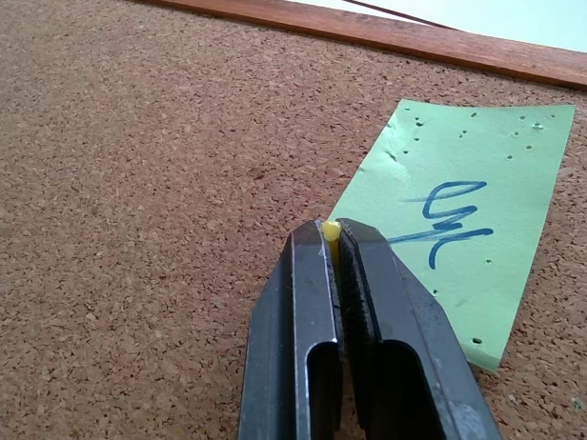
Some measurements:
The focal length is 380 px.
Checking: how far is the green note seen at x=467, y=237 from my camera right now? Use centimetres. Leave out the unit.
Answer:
10.4
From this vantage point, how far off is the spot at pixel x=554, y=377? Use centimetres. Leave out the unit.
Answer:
8.5
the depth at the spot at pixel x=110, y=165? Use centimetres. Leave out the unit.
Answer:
13.5
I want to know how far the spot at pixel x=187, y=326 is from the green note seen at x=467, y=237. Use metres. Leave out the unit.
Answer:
0.080
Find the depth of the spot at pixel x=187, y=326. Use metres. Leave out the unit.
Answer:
0.100
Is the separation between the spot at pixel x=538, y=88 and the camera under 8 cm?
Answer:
No.
